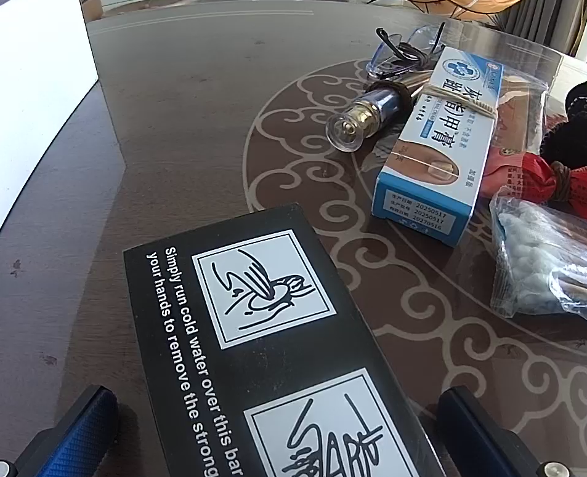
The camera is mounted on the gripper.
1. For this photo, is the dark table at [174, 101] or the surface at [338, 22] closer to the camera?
The dark table at [174, 101].
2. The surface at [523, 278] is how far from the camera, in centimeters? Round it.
Approx. 13 centimeters.
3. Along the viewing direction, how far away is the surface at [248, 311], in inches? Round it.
Approx. 4 inches.
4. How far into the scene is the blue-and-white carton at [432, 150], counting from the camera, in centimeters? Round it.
Approx. 16 centimeters.
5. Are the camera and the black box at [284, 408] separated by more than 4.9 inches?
No.
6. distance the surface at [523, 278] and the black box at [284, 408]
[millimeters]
Approx. 101 millimeters.
